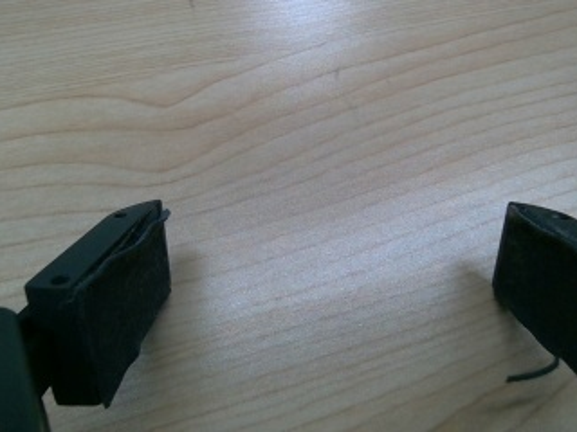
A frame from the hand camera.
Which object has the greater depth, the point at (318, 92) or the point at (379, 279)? The point at (318, 92)
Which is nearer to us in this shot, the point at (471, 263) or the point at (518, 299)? The point at (518, 299)
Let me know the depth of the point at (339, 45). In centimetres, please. 14.0cm
